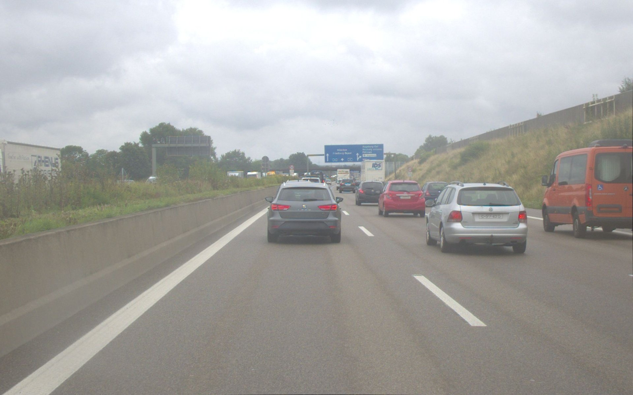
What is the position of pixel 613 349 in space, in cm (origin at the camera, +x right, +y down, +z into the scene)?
(271, 140, 1023)

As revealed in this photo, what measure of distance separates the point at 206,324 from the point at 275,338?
1.48 meters

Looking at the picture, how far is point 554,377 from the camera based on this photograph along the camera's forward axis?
8.78 m

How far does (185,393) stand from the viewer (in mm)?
7922

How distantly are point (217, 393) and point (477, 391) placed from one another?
6.17 ft

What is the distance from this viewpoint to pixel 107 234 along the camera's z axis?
14.5 m

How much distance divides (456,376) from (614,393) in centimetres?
125

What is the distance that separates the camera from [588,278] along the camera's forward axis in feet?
57.8

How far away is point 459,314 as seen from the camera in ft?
41.7

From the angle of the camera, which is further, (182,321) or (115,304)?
(115,304)

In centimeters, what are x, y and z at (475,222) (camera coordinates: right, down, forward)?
(306, 54, 2143)

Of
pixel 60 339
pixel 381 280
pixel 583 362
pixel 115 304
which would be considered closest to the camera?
pixel 583 362

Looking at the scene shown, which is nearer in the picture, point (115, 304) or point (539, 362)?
point (539, 362)

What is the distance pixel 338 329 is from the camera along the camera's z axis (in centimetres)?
1126

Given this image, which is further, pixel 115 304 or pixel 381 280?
pixel 381 280

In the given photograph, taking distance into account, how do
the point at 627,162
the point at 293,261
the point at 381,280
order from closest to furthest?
the point at 381,280, the point at 293,261, the point at 627,162

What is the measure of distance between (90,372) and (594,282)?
9784 millimetres

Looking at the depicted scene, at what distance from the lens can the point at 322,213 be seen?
966 inches

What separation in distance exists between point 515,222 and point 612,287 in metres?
5.25

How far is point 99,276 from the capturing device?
13.6 metres

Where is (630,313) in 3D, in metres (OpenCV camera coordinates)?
(3.66, 1.38, 13.07)

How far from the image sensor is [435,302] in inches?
556

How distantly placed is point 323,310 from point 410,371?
14.1ft
